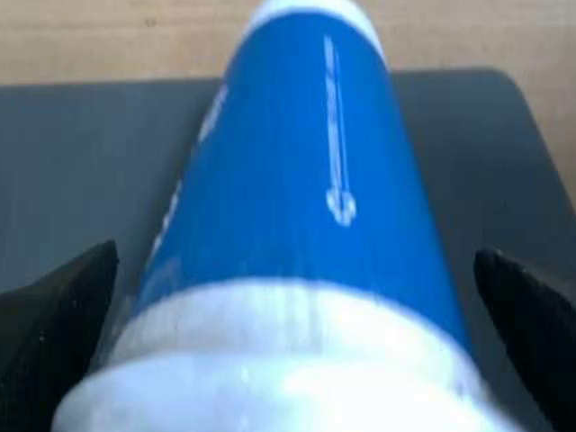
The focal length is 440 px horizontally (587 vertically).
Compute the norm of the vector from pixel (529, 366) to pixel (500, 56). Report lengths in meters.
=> 0.166 meters
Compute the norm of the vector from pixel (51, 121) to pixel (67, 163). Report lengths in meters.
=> 0.018 meters
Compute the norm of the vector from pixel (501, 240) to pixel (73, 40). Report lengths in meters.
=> 0.194 meters
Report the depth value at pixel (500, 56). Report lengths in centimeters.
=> 23.5 centimeters
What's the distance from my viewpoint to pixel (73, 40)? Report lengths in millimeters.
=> 192 millimeters
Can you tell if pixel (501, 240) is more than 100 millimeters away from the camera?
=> yep
